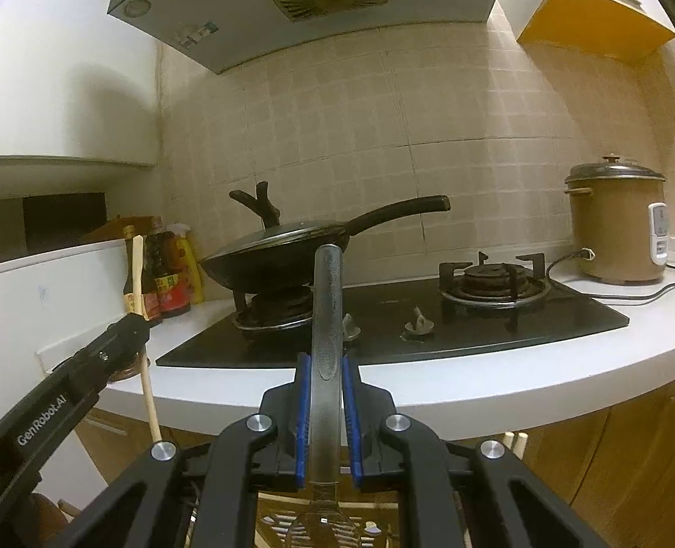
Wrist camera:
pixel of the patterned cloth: No patterned cloth in view
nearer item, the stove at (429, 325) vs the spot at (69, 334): The stove at (429, 325)
